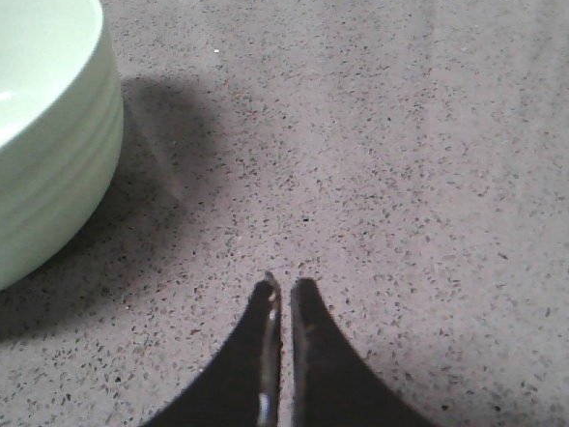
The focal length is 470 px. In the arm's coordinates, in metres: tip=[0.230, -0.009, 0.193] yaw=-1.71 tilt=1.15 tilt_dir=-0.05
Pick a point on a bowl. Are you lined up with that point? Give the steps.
Bowl: pixel (42, 18)
Going straight down, the gripper lands at: (326, 423)
Offset right in the image ≈ -0.131 m
Offset up in the image ≈ 0.199 m
Image right, in the arm's axes = (cos(yaw), sin(yaw)) = (cos(-1.71), sin(-1.71)) = (-0.139, -0.990)
Image up, in the arm's axes = (-sin(yaw), cos(yaw)) = (0.990, -0.139)
Move = offset right × image right + offset up × image up = -0.131 × (-0.139, -0.990) + 0.199 × (0.990, -0.139) = (0.215, 0.102) m
Target = tip + move = (0.230, -0.009) + (0.215, 0.102) = (0.445, 0.093) m
Length of the move = √(0.215² + 0.102²) = 0.238 m
Lined up (within 0.02 m)? 0.238 ≥ 0.02, so no
